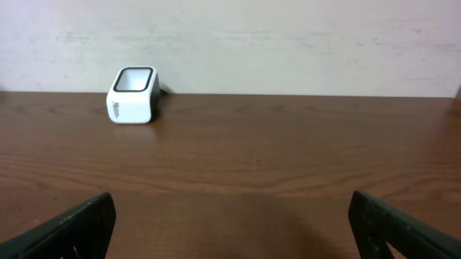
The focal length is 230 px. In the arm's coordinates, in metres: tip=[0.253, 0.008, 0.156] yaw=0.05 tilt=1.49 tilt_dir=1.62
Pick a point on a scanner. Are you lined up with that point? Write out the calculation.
Scanner: pixel (132, 95)
Spot straight below the gripper: below the picture
Offset right in the picture: about -0.191 m
Offset up in the picture: about 0.363 m
Picture right, in the arm's axes = (cos(yaw), sin(yaw)) = (cos(0.05), sin(0.05)) = (0.999, 0.050)
Picture up, in the arm's axes = (-sin(yaw), cos(yaw)) = (-0.050, 0.999)
Move = offset right * picture right + offset up * picture up = -0.191 * (0.999, 0.050) + 0.363 * (-0.050, 0.999) = (-0.209, 0.353) m
New position = tip + move = (0.253, 0.008) + (-0.209, 0.353) = (0.044, 0.361) m
Distance to move = sqrt((-0.209)^2 + 0.353^2) = 0.410 m
Lined up (within 0.02 m)? 0.410 >= 0.02, so no
